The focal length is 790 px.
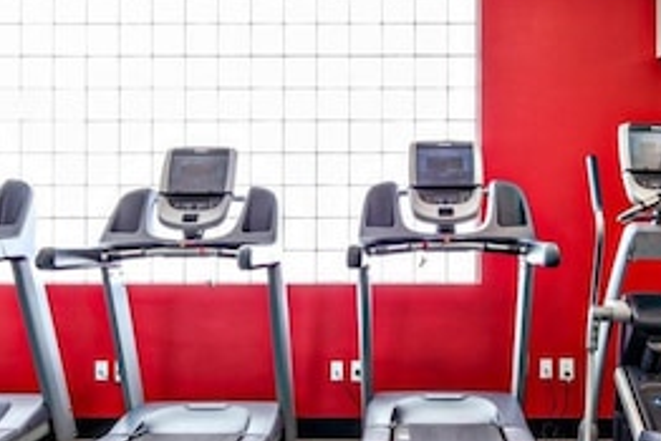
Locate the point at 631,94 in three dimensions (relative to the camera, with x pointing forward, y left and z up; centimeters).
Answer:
(503, -200, 83)

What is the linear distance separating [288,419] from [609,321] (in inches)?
75.2

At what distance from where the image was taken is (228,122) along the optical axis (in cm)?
553

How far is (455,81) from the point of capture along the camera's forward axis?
17.5 feet

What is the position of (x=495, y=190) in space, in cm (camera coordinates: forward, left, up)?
(439, -95, 17)

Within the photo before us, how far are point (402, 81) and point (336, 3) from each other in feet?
2.27

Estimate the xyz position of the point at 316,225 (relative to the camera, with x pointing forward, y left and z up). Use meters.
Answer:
(5.39, 0.07, -0.04)

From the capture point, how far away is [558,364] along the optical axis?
16.3ft

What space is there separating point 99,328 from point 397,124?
240 centimetres

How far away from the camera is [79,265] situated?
4554mm

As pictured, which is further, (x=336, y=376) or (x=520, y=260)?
(x=336, y=376)

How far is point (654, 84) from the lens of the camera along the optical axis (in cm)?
502

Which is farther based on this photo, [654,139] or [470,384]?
[470,384]

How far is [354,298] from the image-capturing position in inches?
204

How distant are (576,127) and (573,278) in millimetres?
1001

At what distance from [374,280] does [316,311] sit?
43 cm

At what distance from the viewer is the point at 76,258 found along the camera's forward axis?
4.50 m

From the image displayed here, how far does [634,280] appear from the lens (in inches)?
194

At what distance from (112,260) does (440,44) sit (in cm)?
254

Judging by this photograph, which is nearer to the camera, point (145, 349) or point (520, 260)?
point (520, 260)

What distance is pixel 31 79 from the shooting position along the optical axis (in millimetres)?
5745
